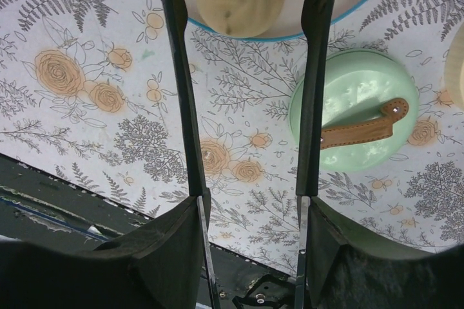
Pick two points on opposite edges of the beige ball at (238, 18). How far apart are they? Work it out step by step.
Physical size ≈ 4.8 cm
Edges: (203, 18), (276, 18)
Size in pixels = 276 − 203 = 73 px
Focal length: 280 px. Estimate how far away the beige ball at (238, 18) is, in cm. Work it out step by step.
Depth = focal length × physical size ÷ size in pixels = 280 × 4.8 ÷ 73 = 18.4 cm
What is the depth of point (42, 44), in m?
0.224
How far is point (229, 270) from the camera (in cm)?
36.9
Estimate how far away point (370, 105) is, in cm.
22.5
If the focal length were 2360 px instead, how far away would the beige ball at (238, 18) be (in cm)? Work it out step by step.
Depth = focal length × physical size ÷ size in pixels = 2360 × 4.8 ÷ 73 = 155.2 cm
